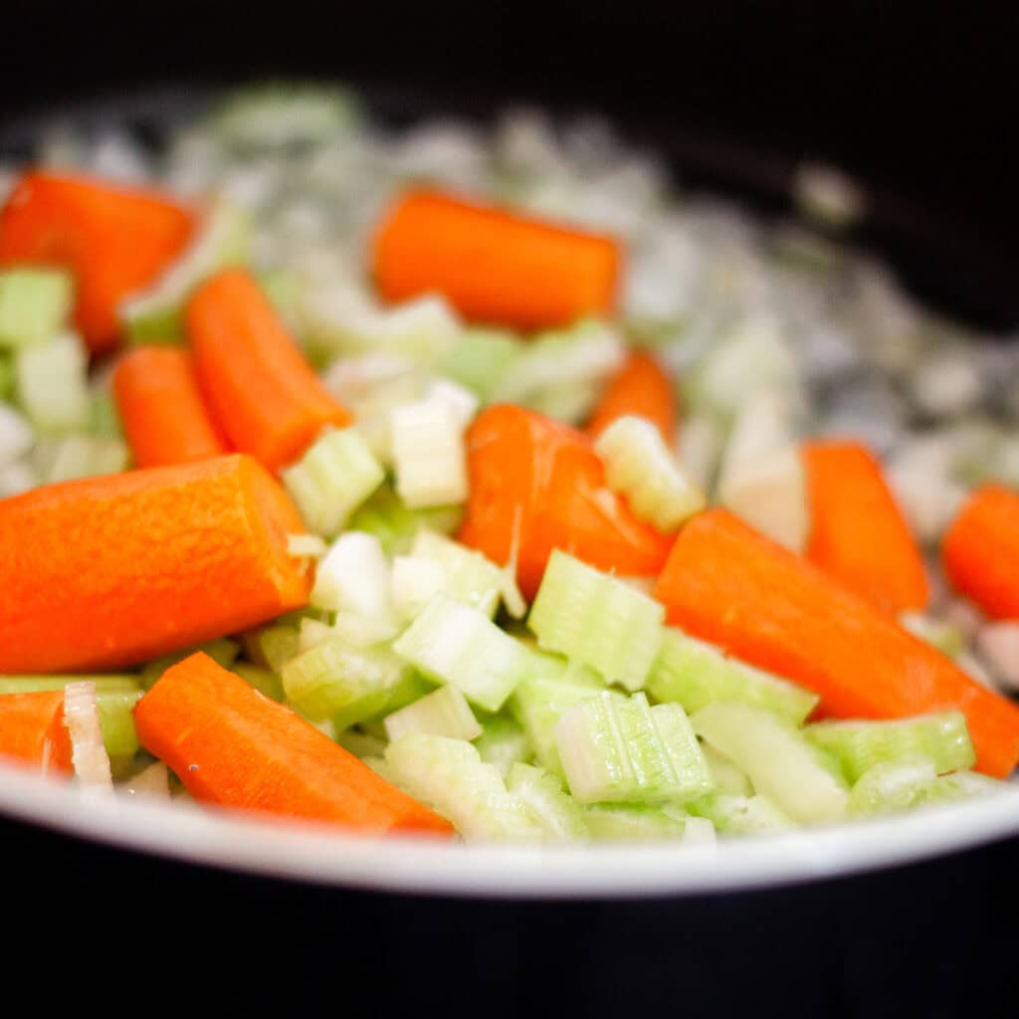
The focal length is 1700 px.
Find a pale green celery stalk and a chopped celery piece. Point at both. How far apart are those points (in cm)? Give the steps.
Pale green celery stalk: at (720, 680), depth ≈ 23.7 cm
Chopped celery piece: at (897, 741), depth ≈ 23.2 cm
Gap across the image ≈ 2.5 cm
Depth gap = 23.7 − 23.2 = 0.5 cm
Straight-line distance = √(gap across the image² + depth gap²) = √(2.5² + 0.5²) = 2.5 cm
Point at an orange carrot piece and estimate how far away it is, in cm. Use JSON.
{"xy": [266, 754], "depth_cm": 21.7}
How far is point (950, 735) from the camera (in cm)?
23.3
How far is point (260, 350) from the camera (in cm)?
27.4
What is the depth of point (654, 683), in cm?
23.9
